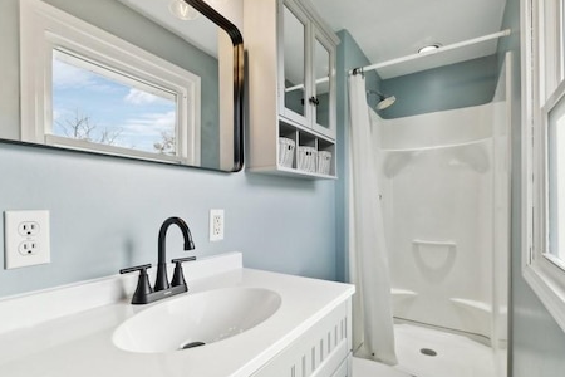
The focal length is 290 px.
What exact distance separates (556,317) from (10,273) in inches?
48.8

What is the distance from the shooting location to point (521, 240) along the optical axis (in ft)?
3.79

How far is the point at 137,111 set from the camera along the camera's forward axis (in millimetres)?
816

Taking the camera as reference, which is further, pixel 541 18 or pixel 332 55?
pixel 332 55

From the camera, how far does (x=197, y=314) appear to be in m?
0.79

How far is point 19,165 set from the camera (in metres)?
0.60

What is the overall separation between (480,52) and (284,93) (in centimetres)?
192

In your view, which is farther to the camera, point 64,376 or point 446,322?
point 446,322

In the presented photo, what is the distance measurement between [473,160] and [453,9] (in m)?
1.04

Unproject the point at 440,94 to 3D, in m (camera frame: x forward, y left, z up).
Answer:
(2.47, -1.33, 0.78)

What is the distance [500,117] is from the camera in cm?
170

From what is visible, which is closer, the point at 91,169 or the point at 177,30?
the point at 91,169

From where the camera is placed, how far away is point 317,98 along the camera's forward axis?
150 cm

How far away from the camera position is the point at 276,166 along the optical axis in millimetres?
1124

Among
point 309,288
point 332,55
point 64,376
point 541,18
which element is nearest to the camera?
point 64,376

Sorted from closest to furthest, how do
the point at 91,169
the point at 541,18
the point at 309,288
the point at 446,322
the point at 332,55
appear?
the point at 91,169, the point at 309,288, the point at 541,18, the point at 332,55, the point at 446,322

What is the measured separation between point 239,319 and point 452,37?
230cm

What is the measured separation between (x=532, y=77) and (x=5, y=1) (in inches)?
62.4

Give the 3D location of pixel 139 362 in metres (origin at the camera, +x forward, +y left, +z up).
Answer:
(0.44, 0.23, -0.28)

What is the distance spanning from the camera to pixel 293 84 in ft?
4.22

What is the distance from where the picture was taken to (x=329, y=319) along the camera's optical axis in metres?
0.76

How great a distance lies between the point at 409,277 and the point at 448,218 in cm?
59

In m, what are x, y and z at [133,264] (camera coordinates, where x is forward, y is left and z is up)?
(0.78, 0.41, -0.21)
